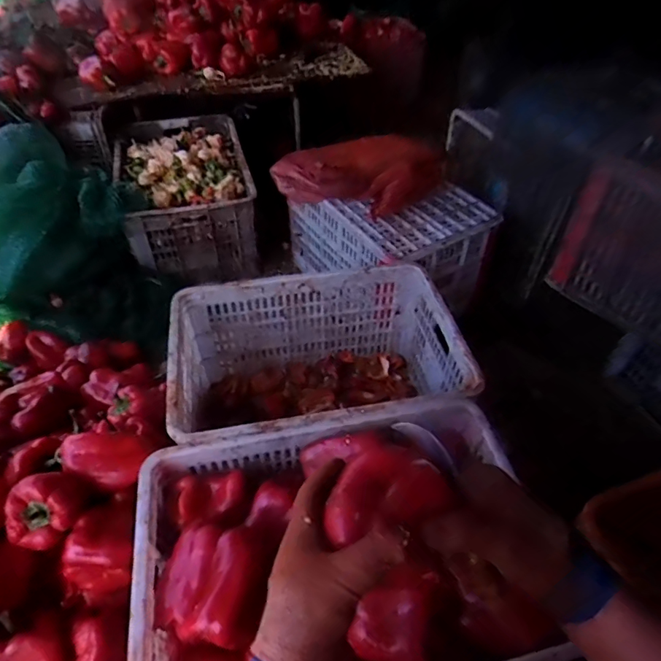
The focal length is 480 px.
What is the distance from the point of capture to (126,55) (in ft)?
4.754

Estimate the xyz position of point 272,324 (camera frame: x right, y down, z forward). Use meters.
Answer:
(-0.125, -0.013, 1.034)

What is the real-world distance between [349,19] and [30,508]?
1.905m

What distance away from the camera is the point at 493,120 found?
1179 millimetres

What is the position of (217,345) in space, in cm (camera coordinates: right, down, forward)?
(-24.9, 3.3, 105.4)

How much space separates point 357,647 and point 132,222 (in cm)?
102.9

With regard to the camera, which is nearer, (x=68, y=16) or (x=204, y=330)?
(x=204, y=330)

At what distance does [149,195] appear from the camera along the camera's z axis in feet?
4.071

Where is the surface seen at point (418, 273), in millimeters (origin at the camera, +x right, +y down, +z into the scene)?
(179, -117, 981)

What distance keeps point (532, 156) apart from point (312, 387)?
0.664 meters

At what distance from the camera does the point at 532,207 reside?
1.039m

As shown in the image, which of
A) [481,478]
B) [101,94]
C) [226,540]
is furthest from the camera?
[101,94]

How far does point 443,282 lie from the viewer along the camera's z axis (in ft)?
3.865

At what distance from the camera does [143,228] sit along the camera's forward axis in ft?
3.897

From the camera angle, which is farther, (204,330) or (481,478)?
(204,330)

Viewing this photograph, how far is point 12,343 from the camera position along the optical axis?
101.8cm

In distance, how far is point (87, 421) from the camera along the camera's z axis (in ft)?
2.656

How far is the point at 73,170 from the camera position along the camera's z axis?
1264 mm

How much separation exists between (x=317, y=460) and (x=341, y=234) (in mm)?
594

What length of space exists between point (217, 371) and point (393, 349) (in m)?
0.404

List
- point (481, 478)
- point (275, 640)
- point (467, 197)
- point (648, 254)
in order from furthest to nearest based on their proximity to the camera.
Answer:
point (467, 197), point (648, 254), point (481, 478), point (275, 640)

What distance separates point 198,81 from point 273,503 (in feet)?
4.067

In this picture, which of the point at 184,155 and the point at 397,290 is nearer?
the point at 397,290
